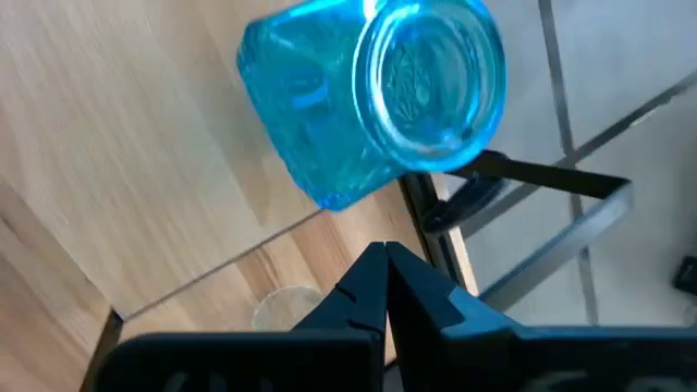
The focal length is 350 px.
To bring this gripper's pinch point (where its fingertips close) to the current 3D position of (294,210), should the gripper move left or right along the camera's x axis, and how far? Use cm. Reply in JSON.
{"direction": "left", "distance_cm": 4.8}

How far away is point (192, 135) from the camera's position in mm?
184

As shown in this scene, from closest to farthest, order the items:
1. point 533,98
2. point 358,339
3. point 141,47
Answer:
point 358,339
point 141,47
point 533,98

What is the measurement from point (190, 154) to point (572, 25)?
1857 millimetres

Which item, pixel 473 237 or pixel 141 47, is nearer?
pixel 141 47

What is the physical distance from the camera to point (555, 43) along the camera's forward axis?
1519 millimetres

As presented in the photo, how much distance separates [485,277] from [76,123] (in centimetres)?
166.1

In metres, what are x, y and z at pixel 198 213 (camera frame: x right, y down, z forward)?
(-0.086, 0.010, 0.193)

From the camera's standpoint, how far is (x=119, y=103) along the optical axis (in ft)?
0.550

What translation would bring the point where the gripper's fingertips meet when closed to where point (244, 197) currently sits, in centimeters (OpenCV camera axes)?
(-7.4, -1.8, 9.2)

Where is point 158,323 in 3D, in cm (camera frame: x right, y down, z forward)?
(-13.3, 8.6, 23.6)

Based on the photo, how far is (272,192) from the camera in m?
0.208

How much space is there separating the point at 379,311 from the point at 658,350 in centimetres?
4.0

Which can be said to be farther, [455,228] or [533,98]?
[533,98]

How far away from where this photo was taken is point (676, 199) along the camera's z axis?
2273 mm

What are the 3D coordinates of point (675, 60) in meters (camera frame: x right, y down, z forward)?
(1.786, -0.760, 1.960)

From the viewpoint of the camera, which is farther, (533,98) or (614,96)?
(614,96)

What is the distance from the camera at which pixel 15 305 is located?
0.658 feet

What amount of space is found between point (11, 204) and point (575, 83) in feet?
6.376

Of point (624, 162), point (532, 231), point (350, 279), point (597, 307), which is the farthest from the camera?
point (597, 307)

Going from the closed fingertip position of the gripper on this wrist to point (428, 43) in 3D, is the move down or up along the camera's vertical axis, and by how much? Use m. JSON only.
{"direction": "up", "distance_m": 0.061}

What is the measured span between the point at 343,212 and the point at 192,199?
121 millimetres

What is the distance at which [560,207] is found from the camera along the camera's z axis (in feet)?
5.760

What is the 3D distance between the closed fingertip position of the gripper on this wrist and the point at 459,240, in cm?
23.2

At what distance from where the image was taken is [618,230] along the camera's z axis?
2.029m

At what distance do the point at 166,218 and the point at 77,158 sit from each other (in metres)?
0.047

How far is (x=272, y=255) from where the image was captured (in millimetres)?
262
